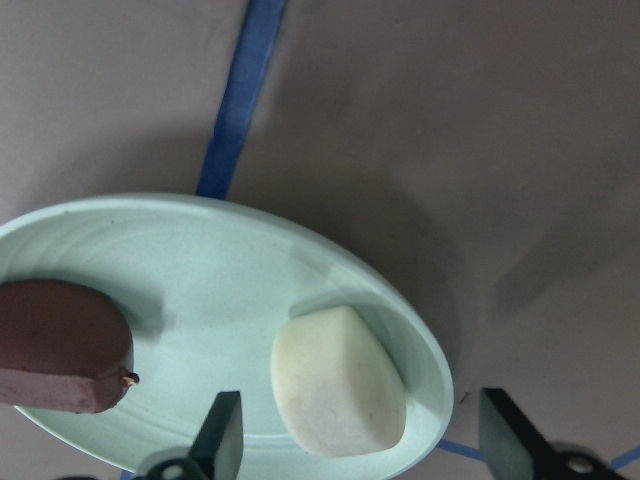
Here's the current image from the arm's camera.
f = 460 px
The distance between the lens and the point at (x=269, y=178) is 0.15 meters.
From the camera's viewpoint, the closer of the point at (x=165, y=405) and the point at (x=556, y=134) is the point at (x=556, y=134).
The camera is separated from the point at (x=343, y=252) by 0.15 meters.
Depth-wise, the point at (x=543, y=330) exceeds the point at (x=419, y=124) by 0.05 meters.
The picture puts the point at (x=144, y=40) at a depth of 0.13 meters.
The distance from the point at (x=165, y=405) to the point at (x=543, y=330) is 0.19 meters.
